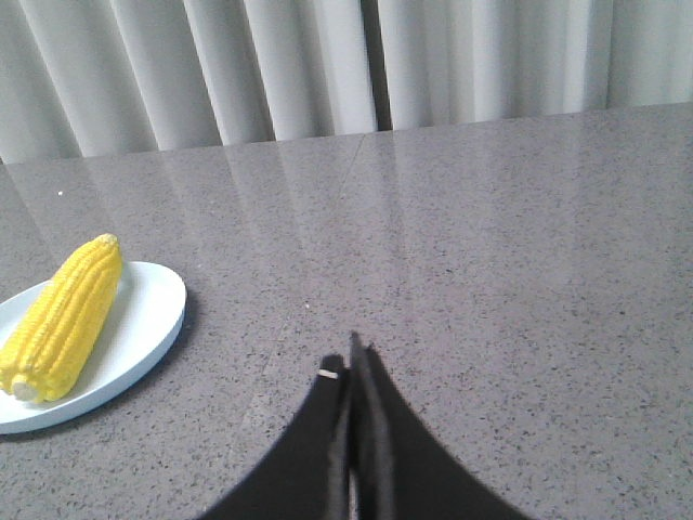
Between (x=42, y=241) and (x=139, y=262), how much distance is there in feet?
0.67

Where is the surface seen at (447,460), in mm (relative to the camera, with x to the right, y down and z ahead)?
(14, 29, 74)

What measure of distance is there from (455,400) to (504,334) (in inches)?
2.68

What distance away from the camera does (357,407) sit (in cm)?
8.9

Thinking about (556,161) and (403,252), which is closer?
(403,252)

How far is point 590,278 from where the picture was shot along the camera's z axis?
15.59 inches

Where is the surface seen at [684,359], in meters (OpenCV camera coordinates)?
(0.201, 0.066, 0.317)

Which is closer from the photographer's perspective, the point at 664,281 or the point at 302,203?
the point at 664,281

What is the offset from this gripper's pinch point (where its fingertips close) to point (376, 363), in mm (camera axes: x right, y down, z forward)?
(4, -9, -10)

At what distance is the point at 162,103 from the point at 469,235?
1.803 ft

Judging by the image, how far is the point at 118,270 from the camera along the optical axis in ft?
1.49

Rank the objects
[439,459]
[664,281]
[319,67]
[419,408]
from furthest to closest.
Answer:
[319,67]
[664,281]
[419,408]
[439,459]

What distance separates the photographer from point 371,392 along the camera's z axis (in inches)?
3.65

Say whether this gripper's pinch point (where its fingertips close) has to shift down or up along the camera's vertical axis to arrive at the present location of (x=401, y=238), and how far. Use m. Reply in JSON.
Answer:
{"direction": "up", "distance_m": 0.040}

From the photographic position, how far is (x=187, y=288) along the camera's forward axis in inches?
18.64

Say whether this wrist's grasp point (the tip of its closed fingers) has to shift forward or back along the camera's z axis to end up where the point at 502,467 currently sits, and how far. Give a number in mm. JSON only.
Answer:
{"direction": "forward", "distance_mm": 158}

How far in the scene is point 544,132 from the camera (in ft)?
2.17

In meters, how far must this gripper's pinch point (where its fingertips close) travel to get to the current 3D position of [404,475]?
0.05

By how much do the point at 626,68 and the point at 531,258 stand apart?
40.7 cm

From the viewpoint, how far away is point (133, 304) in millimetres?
461

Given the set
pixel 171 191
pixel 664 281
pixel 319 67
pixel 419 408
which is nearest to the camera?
pixel 419 408

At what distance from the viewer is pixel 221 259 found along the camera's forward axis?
0.51 metres

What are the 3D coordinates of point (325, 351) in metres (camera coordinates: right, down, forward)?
(-0.012, 0.073, 0.372)

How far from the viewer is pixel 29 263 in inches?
22.38

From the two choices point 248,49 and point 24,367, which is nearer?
point 24,367

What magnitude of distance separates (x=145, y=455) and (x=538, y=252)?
32.3cm

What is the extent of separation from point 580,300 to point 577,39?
0.43m
